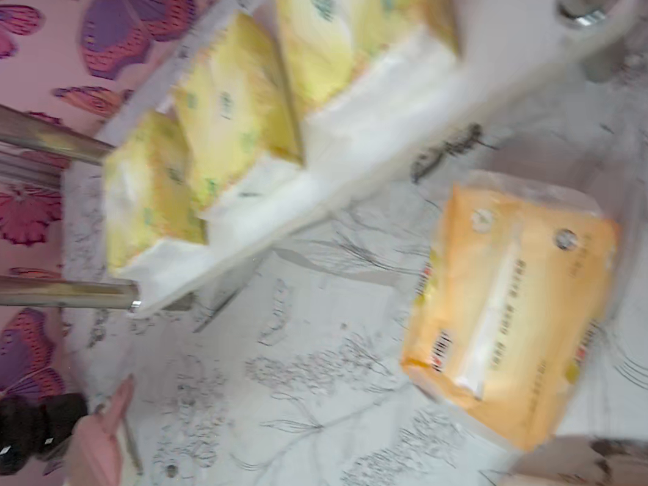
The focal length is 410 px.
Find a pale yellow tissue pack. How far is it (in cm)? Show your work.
Pixel: (229, 97)
Opposite edges: (215, 38), (251, 197)
Size in pixels = sqrt((251 - 215)^2 + (197 - 38)^2) = 163 px
Real size: about 13.2 cm
Depth = focal length * real size / size in pixels = 410 * 13.2 / 163 = 33.2 cm
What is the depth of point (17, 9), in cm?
53.3
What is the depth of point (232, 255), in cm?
36.3
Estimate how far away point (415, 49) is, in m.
0.22
